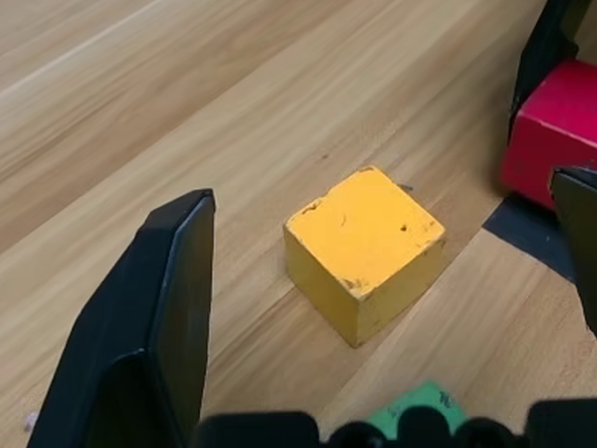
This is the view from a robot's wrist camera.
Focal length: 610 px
Between point (281, 430) and point (119, 312), the one more in the foreground is point (281, 430).
From the viewpoint of this photo, point (490, 127) is 27 cm away.
The straight-line distance between point (490, 127) and point (281, 430) is 24 cm.
From where the picture was taken, point (25, 35) is about 32 cm away.
Measured from the camera, the closer of point (37, 311) and point (242, 37) is point (37, 311).
The z-distance from the camera to point (464, 401) is 21 cm.
Taking depth into account, point (37, 311) and point (464, 401) are 16 cm apart.
